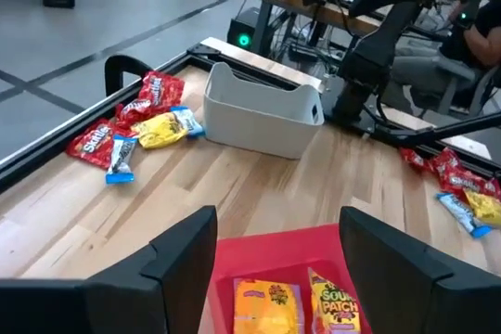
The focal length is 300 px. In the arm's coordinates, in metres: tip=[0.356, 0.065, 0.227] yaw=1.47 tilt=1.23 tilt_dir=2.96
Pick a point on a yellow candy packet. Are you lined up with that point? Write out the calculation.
Yellow candy packet: at (267, 301)
Where the gripper would land if it went straight down: below the image
Offset right in the image ≈ 0.052 m
Offset up in the image ≈ 0.084 m
Image right, in the arm's axes = (cos(yaw), sin(yaw)) = (cos(1.47), sin(1.47)) = (0.101, 0.995)
Image up, in the arm's axes = (-sin(yaw), cos(yaw)) = (-0.995, 0.101)
Move = offset right · image right + offset up · image up = 0.052 · (0.101, 0.995) + 0.084 · (-0.995, 0.101) = (-0.078, 0.060) m
New position = tip + move = (0.356, 0.065) + (-0.078, 0.060) = (0.278, 0.125) m
Length of the move = √((-0.078)² + 0.060²) = 0.098 m
Lined up (within 0.02 m)? 0.098 ≥ 0.02, so no
